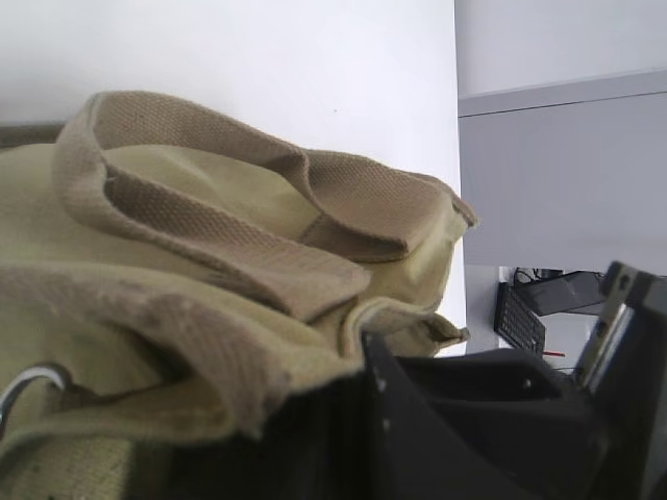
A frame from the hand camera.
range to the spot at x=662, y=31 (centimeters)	57.5
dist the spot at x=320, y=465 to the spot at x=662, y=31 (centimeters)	67.6
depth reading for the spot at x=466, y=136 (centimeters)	117.1
